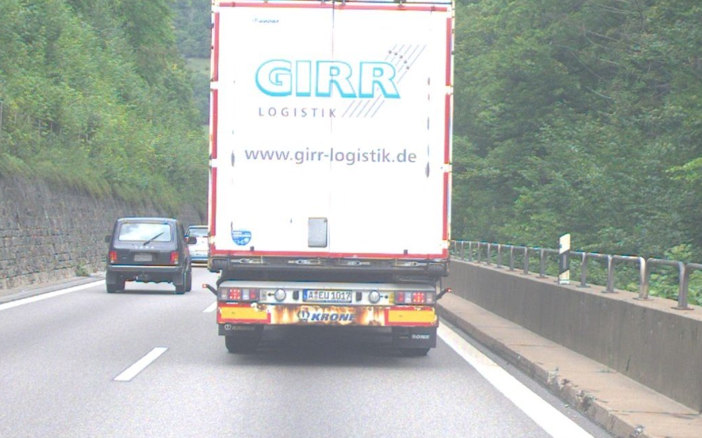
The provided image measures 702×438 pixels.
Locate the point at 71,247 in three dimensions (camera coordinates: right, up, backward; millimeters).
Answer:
(-6865, -702, -57867)

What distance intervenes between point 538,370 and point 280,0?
15.6 ft

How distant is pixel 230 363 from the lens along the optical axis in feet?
83.4

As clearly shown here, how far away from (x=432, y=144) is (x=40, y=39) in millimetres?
50771

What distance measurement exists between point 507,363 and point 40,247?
27135mm

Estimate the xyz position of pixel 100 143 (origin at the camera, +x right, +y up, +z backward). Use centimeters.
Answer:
(-780, 233, -7345)

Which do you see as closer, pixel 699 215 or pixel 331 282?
pixel 331 282

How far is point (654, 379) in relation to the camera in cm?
2151

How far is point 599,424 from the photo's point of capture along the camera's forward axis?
60.1 ft

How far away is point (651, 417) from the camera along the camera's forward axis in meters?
17.5

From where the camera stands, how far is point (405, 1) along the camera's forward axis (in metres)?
24.1

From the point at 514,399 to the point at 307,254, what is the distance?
402 centimetres

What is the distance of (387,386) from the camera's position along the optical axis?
2240 centimetres

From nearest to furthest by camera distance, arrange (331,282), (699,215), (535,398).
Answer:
(535,398) < (331,282) < (699,215)

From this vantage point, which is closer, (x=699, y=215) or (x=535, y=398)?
(x=535, y=398)

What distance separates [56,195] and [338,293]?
33.7 m

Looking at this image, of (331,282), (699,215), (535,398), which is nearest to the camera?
(535,398)

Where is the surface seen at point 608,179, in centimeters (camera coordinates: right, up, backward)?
(722, 110, -6602)

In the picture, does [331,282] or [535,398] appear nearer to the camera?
[535,398]

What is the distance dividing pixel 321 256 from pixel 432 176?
1.39 meters

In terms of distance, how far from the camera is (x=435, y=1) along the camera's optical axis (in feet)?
79.1

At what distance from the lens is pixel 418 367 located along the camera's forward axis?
25.3 m

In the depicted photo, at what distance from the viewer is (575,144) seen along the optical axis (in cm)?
7573
